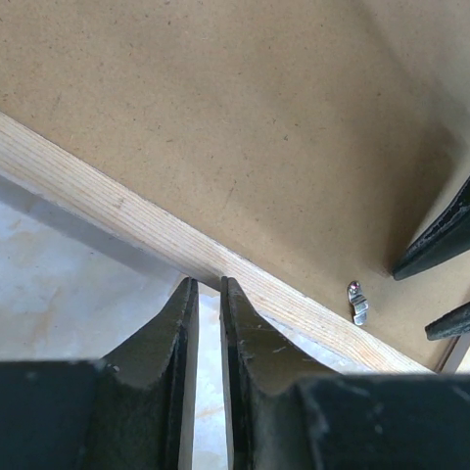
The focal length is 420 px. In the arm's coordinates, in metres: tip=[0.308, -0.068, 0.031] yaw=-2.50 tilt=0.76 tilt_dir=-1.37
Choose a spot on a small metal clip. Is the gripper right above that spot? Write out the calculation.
Small metal clip: pixel (359, 304)
Spot straight below the gripper: (208, 288)
Gap right in the picture ~ 0.081 m
Gap up in the picture ~ -0.022 m
Picture right, in the arm's axes = (cos(yaw), sin(yaw)) = (cos(-2.50), sin(-2.50)) = (-0.801, -0.598)
Picture up, in the arm's axes = (-sin(yaw), cos(yaw)) = (0.598, -0.801)
Move = gap right * picture right + gap up * picture up = 0.081 * (-0.801, -0.598) + (-0.022) * (0.598, -0.801) = (-0.078, -0.031) m
New position = tip + move = (0.308, -0.068) + (-0.078, -0.031) = (0.230, -0.099) m
Distance to move = sqrt((-0.078)**2 + (-0.031)**2) = 0.084 m
Lined up (within 0.02 m)? 0.084 >= 0.02, so no
